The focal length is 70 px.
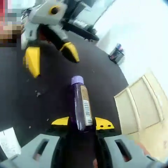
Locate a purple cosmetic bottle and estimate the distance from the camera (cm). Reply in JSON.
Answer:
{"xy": [81, 101], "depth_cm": 11.5}

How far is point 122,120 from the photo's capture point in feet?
0.56

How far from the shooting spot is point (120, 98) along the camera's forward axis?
0.20 m

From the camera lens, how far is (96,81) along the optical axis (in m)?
0.23

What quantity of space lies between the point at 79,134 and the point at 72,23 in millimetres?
1229

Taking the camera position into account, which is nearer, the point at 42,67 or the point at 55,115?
the point at 55,115

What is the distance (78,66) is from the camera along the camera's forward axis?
0.23 m

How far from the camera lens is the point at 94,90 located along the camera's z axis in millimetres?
200

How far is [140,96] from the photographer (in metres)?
0.14

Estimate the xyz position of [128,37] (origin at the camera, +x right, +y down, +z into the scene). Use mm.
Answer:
(396, -410, 465)

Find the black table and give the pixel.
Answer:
(14, 101)

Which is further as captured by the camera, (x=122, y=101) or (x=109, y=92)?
(x=109, y=92)

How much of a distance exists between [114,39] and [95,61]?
582 millimetres

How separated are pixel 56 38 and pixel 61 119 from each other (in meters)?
0.17

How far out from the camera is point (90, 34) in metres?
0.97

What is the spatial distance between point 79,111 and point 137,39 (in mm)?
624

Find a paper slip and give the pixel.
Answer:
(6, 140)

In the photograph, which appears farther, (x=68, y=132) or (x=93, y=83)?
(x=93, y=83)

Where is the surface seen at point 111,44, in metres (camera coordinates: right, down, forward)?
(0.304, -0.442, 0.692)

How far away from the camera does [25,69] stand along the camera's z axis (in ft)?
0.41
